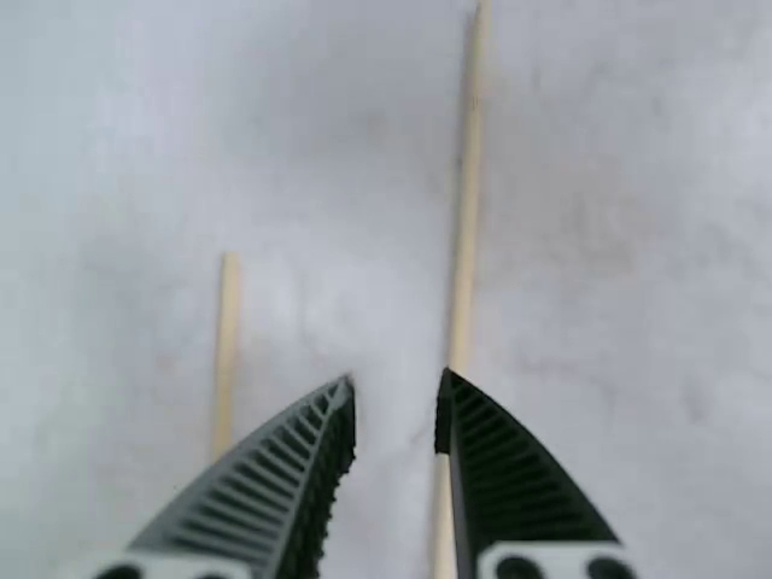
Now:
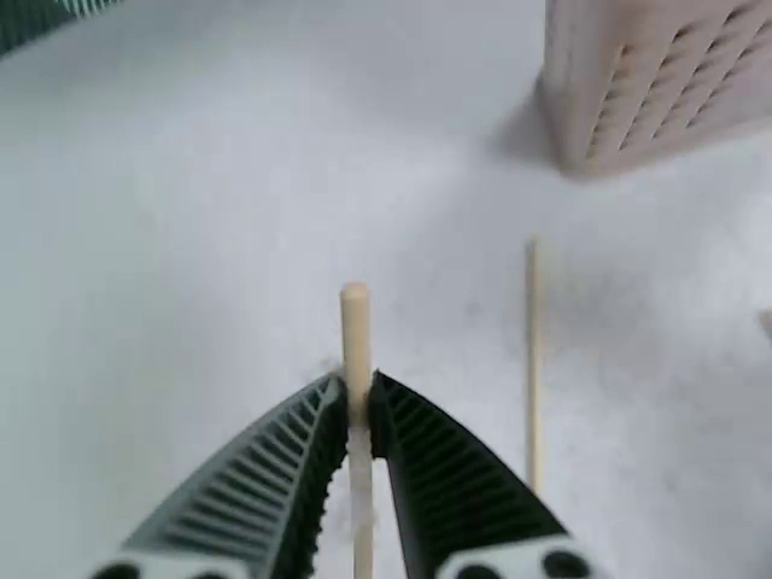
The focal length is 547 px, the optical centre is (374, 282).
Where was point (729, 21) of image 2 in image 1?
out of view
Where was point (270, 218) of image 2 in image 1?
out of view
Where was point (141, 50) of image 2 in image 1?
out of view
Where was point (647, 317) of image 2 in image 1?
[678, 124]
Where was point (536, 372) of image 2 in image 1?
[473, 219]
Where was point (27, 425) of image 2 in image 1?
out of view
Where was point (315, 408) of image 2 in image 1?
on the gripper
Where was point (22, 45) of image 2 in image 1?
out of view
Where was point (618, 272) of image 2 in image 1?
[631, 43]
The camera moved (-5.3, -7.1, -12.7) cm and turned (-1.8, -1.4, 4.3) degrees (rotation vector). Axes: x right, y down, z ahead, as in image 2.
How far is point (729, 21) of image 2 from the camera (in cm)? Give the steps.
Same point in image 1: out of view, so can't triangulate
Estimated depth ≈ 17.1 cm
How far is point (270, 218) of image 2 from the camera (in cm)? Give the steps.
Same point in image 1: out of view, so can't triangulate
Estimated depth ≈ 31.6 cm
